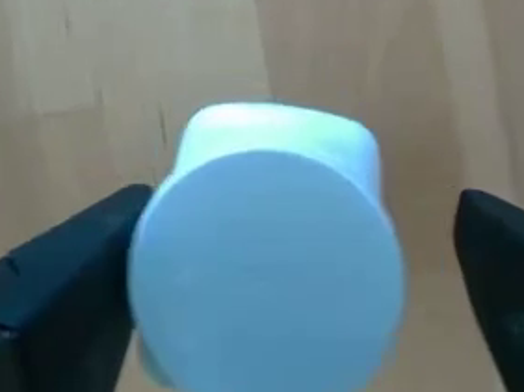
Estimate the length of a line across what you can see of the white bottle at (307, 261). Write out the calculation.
Real size ≈ 3.5 cm
Edge pixels: (129, 261), (404, 261)
Size in pixels = 404 − 129 = 275 px
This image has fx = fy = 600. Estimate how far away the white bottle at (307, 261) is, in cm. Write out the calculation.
Depth = focal length × real size / size in pixels = 600 × 3.5 / 275 = 7.6 cm
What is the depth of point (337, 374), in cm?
7.5
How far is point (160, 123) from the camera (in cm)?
16.8
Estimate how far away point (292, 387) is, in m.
0.076
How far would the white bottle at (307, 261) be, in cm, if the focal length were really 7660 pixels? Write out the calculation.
Depth = focal length × real size / size in pixels = 7660 × 3.5 / 275 = 97.5 cm
